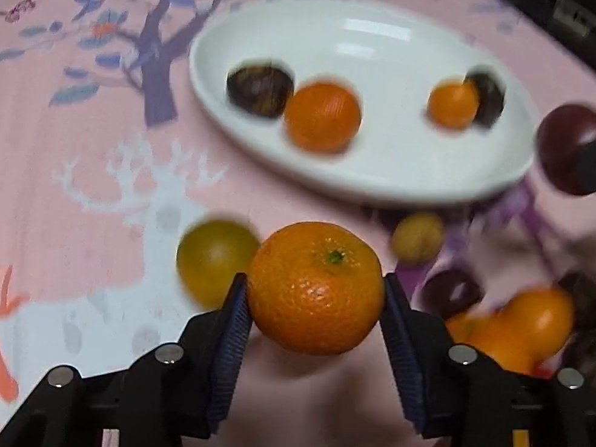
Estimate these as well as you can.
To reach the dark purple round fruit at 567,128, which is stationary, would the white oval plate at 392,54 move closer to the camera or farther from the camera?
Closer.
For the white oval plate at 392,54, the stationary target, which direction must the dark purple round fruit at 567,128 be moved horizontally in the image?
Left.
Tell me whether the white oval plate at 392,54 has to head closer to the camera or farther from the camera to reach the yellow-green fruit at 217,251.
Closer.
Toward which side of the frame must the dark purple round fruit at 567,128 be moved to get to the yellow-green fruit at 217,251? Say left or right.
Left.
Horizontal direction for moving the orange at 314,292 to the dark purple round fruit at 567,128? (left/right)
Right.
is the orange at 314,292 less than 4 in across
Yes.
